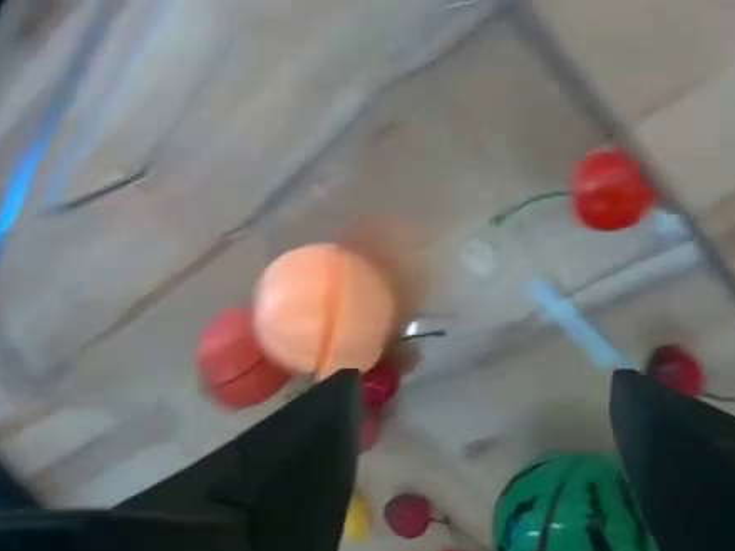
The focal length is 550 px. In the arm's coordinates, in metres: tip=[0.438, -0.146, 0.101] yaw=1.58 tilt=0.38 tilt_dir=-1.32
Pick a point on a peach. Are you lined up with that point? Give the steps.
Peach: at (322, 310)
Where the gripper would land: (585, 236)
Offset right in the picture ≈ -0.080 m
Offset up in the picture ≈ -0.021 m
Picture right, in the arm's axes = (cos(yaw), sin(yaw)) = (cos(1.58), sin(1.58)) = (-0.009, 1.000)
Picture up, in the arm's axes = (-sin(yaw), cos(yaw)) = (-1.000, -0.009)
Move = offset right × picture right + offset up × picture up = -0.080 × (-0.009, 1.000) + (-0.021) × (-1.000, -0.009) = (0.022, -0.080) m
Target = tip + move = (0.438, -0.146) + (0.022, -0.080) = (0.460, -0.226) m
Length of the move = √(0.022² + (-0.080)²) = 0.083 m
Lined up (within 0.02 m)? 0.083 ≥ 0.02, so no
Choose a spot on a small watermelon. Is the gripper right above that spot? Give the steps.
Small watermelon: at (575, 535)
Where the gripper would land: (585, 236)
Offset right in the picture ≈ 0.015 m
Offset up in the picture ≈ -0.084 m
Picture right, in the arm's axes = (cos(yaw), sin(yaw)) = (cos(1.58), sin(1.58)) = (-0.009, 1.000)
Picture up, in the arm's axes = (-sin(yaw), cos(yaw)) = (-1.000, -0.009)
Move = offset right × picture right + offset up × picture up = 0.015 × (-0.009, 1.000) + (-0.084) × (-1.000, -0.009) = (0.084, 0.016) m
Target = tip + move = (0.438, -0.146) + (0.084, 0.016) = (0.522, -0.130) m
Length of the move = √(0.084² + 0.016²) = 0.086 m
Lined up (within 0.02 m)? 0.086 ≥ 0.02, so no
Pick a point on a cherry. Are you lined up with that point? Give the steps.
Cherry: at (610, 190)
Where the gripper would land: (585, 236)
Offset right in the picture ≈ 0.008 m
Offset up in the picture ≈ 0.023 m
Picture right, in the arm's axes = (cos(yaw), sin(yaw)) = (cos(1.58), sin(1.58)) = (-0.009, 1.000)
Picture up, in the arm's axes = (-sin(yaw), cos(yaw)) = (-1.000, -0.009)
Move = offset right × picture right + offset up × picture up = 0.008 × (-0.009, 1.000) + 0.023 × (-1.000, -0.009) = (-0.023, 0.008) m
Target = tip + move = (0.438, -0.146) + (-0.023, 0.008) = (0.415, -0.138) m
Length of the move = √((-0.023)² + 0.008²) = 0.024 m
Lined up (within 0.02 m)? 0.024 ≥ 0.02, so no
